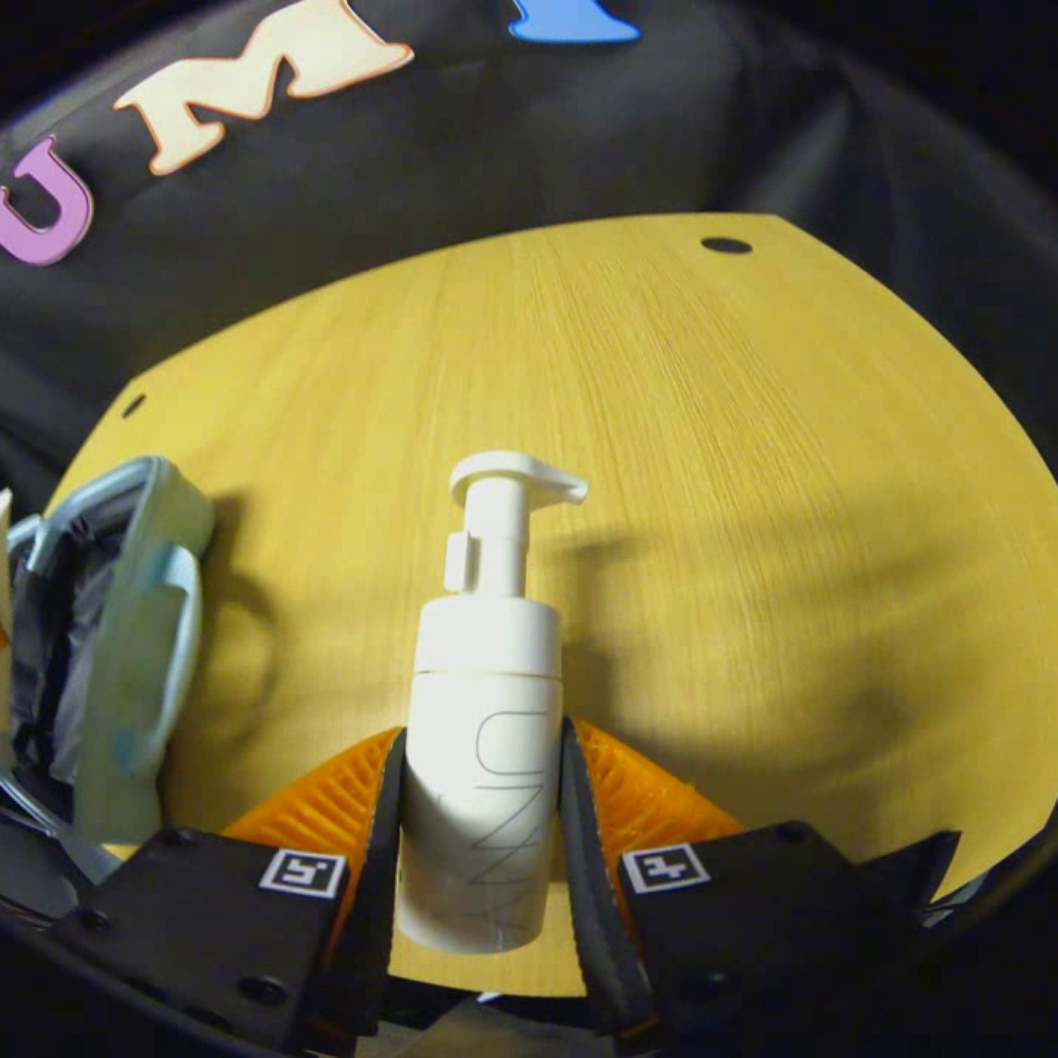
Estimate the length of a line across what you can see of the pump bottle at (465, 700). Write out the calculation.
Actual span ~ 4.2 cm
Endpoints: (411, 695), (561, 709)
Apparent span = sqrt((561 - 411)**2 + (709 - 695)**2) = 151 px
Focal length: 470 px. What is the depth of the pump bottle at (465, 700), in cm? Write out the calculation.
Distance = focal length * actual span / apparent span = 470 * 4.2 / 151 = 13.1 cm
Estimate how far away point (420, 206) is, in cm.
47.3
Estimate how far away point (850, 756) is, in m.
0.141
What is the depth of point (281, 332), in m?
0.521
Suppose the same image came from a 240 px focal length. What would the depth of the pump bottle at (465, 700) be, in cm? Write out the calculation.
Distance = focal length * actual span / apparent span = 240 * 4.2 / 151 = 6.7 cm
